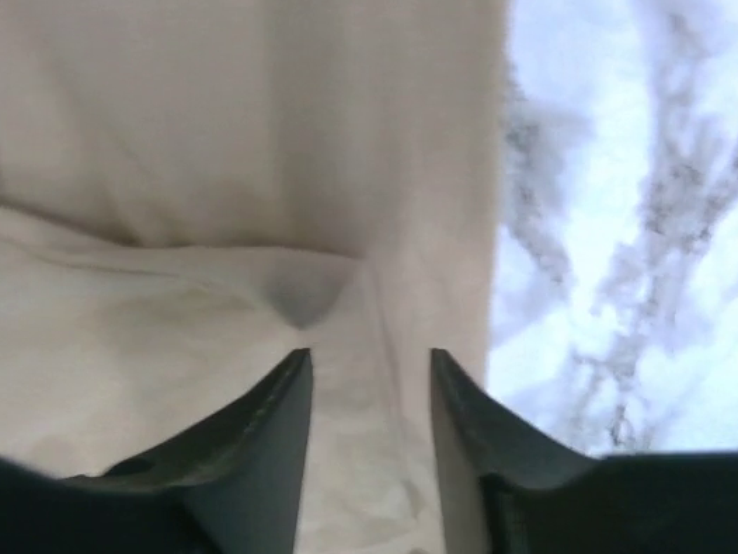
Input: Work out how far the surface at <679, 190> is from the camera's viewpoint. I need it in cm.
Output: 19.5 cm.
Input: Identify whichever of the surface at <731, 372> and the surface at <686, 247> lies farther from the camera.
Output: The surface at <731, 372>.
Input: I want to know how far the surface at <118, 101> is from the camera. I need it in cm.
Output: 14.0 cm.
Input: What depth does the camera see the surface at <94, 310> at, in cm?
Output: 17.5 cm.
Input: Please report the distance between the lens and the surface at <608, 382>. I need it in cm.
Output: 24.5 cm.
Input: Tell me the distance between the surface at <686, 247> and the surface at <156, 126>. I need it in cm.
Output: 19.3 cm.
